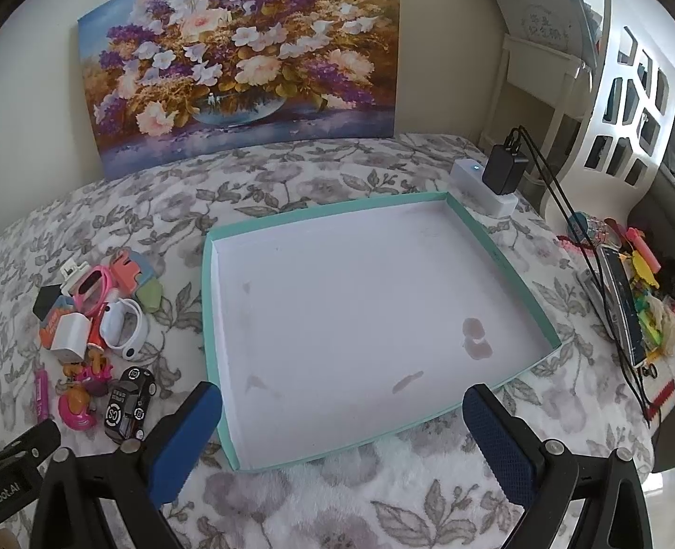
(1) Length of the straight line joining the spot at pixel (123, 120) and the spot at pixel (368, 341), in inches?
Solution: 22.7 inches
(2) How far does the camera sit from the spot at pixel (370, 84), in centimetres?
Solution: 43.8 centimetres
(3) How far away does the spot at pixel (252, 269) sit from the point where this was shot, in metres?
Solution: 0.287 metres
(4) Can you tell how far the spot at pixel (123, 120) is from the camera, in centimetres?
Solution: 38.1 centimetres
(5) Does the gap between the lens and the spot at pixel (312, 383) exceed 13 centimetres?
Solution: Yes
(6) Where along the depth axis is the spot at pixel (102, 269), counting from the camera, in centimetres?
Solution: 25.6 centimetres
